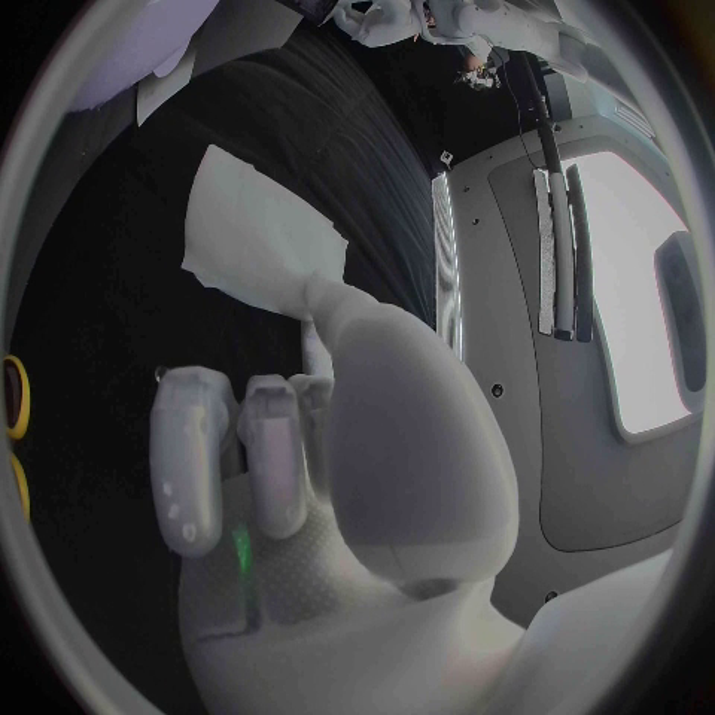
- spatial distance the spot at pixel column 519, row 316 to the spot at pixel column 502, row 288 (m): 0.28
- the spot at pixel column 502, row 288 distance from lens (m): 1.46
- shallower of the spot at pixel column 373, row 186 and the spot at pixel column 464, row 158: spot at pixel column 373, row 186
